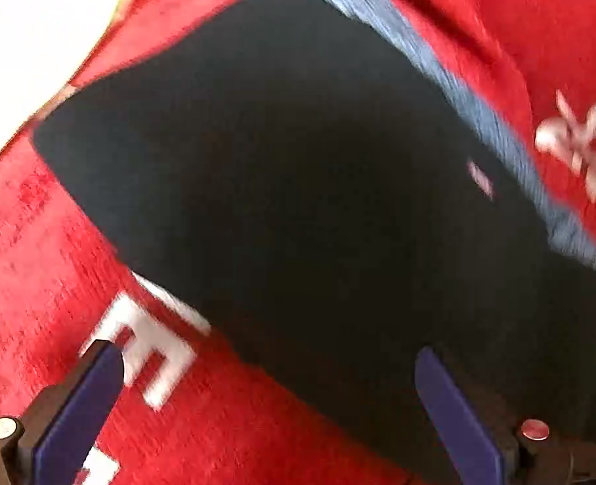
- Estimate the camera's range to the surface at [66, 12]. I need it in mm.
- 124 mm
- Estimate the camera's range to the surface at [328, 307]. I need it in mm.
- 161 mm
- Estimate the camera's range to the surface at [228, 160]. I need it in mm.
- 153 mm
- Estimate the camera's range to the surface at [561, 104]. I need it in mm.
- 277 mm
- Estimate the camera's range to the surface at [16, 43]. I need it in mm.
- 116 mm
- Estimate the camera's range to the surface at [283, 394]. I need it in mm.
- 148 mm
